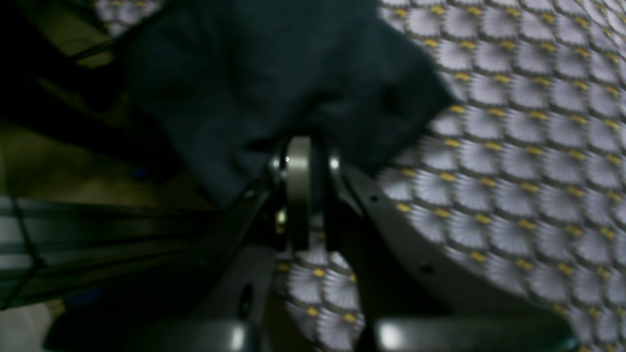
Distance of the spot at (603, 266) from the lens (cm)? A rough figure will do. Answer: 18
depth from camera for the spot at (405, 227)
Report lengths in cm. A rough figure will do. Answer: 7
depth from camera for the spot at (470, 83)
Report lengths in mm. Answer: 207
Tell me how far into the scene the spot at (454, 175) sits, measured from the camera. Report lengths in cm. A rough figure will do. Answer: 20
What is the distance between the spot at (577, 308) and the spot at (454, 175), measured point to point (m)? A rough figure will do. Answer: 0.12
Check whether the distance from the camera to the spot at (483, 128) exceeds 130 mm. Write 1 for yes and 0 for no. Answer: 1
